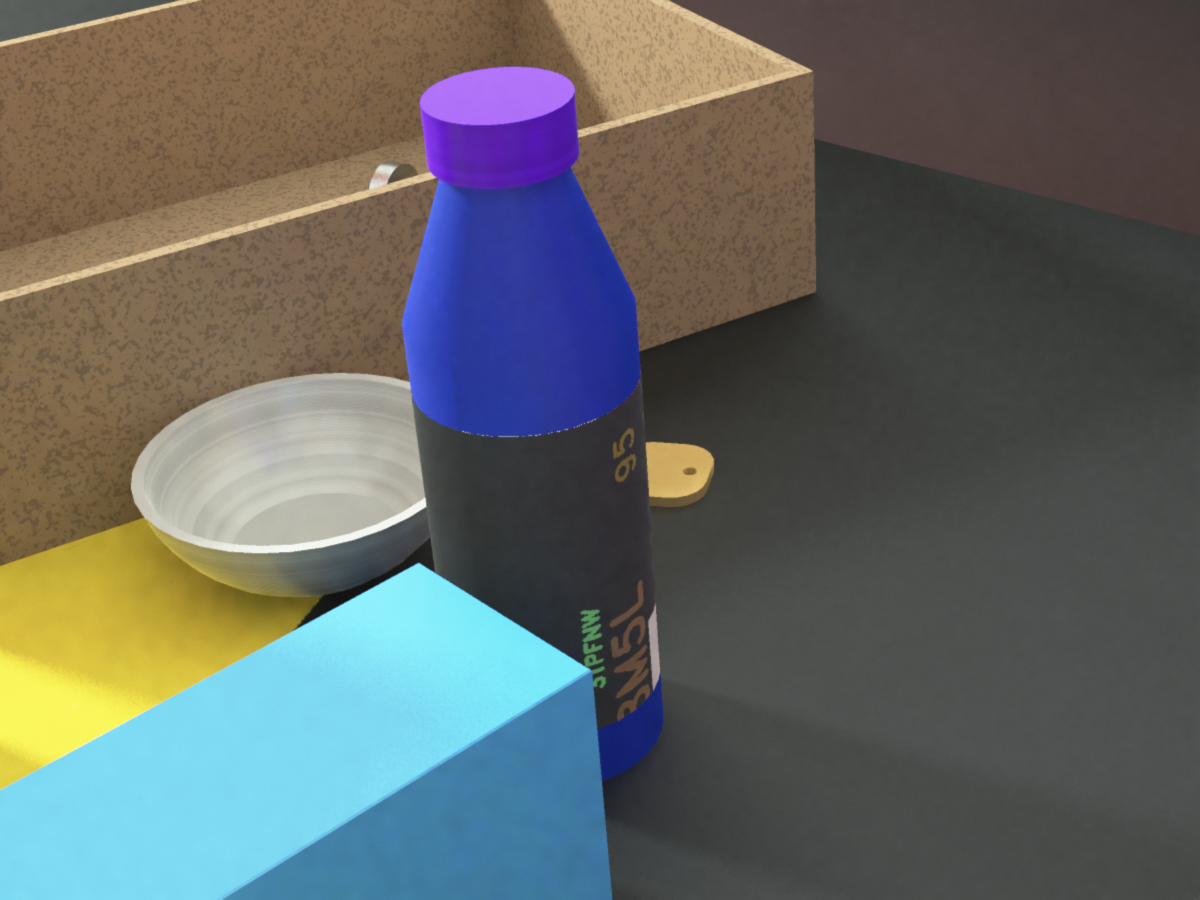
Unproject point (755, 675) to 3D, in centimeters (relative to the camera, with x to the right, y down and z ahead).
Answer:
(3.7, 5.4, 47.4)

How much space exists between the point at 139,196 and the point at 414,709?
0.409 meters

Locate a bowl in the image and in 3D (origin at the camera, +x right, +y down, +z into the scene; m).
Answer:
(290, 484), at (-0.086, 0.010, 0.549)

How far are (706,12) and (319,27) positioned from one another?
25.4 centimetres

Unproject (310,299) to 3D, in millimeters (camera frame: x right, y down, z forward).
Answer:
(-80, -42, 548)

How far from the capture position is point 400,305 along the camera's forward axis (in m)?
0.564

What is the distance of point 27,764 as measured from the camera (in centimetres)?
46.3

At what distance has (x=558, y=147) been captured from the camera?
14.91 inches

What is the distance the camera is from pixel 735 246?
61.5cm

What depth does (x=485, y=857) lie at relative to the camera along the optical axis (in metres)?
0.364

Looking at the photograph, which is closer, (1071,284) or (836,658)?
(836,658)

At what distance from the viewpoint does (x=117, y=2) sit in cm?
94.7

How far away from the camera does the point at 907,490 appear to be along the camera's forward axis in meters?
0.538

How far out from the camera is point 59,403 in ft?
1.718

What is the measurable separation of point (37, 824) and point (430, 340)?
0.119 metres

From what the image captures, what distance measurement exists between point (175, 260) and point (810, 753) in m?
0.212

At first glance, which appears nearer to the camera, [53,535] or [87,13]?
[53,535]

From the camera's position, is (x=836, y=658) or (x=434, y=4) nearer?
(x=836, y=658)
